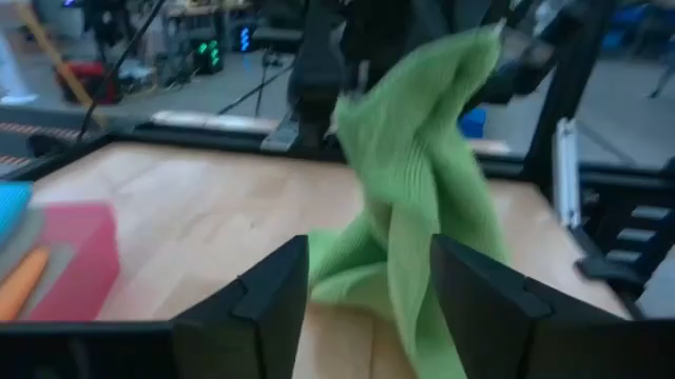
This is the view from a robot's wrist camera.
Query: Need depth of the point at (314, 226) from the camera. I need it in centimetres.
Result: Depth: 41.8 centimetres.
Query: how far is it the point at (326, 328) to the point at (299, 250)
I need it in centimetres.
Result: 22.2 centimetres or so.
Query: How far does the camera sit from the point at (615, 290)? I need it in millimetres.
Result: That's 342 millimetres.
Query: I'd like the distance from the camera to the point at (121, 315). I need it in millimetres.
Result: It's roughly 294 millimetres from the lens.
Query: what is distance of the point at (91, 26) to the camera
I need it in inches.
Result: It's 138.4 inches away.
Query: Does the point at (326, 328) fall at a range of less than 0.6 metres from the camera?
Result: Yes
